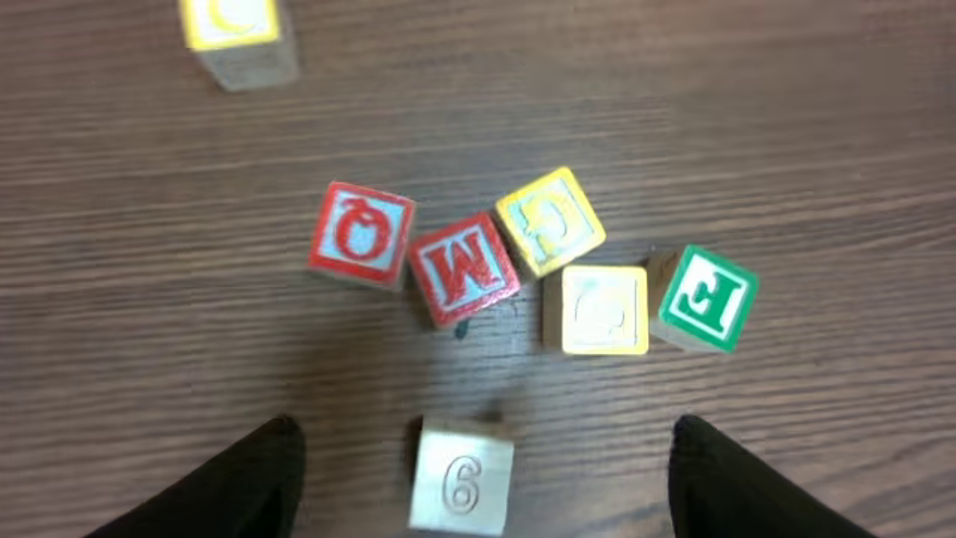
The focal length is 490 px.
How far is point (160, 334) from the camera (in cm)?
18.2
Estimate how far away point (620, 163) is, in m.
0.20
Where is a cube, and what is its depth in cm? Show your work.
Location: (466, 449)
Edges: (415, 472), (509, 483)
Size in the image = sqrt((509 - 415)**2 + (483 - 472)**2) = 95 px
Real size ~ 3.0 cm
Distance from the camera = focal length * real size / size in the image = 490 * 3.0 / 95 = 15.5 cm
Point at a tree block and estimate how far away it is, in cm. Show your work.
Location: (595, 293)
Edges: (596, 266), (596, 353)
Size in the image = 353 - 266 = 87 px
Real size ~ 2.9 cm
Distance from the camera = focal length * real size / size in the image = 490 * 2.9 / 87 = 16.3 cm
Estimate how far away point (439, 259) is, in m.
0.16
